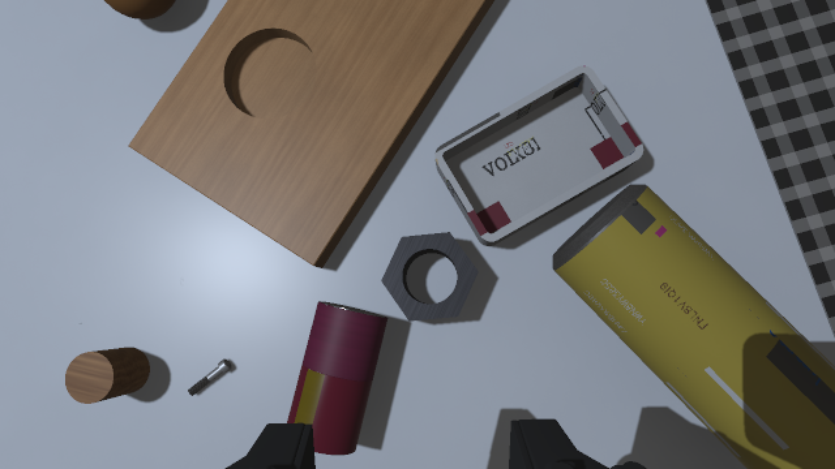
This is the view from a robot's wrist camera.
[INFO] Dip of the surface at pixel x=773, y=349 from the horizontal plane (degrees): 15°
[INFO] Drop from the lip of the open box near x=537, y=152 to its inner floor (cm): 1.7 cm
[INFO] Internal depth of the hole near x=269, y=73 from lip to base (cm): 1.0 cm
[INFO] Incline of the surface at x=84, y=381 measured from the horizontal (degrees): 0°
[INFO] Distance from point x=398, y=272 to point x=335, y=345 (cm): 4.3 cm
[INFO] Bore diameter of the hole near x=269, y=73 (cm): 4.7 cm
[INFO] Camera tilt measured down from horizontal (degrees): 81°
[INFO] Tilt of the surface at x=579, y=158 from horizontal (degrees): 0°
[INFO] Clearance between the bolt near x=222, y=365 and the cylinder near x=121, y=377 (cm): 2.3 cm
